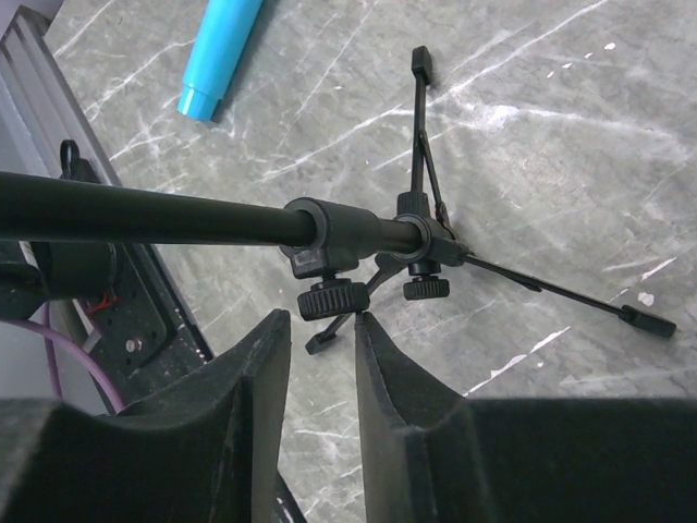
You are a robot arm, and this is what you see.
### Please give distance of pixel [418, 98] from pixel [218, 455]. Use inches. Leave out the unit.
9.8

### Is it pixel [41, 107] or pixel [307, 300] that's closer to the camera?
pixel [307, 300]

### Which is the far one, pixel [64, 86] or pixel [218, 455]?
pixel [64, 86]

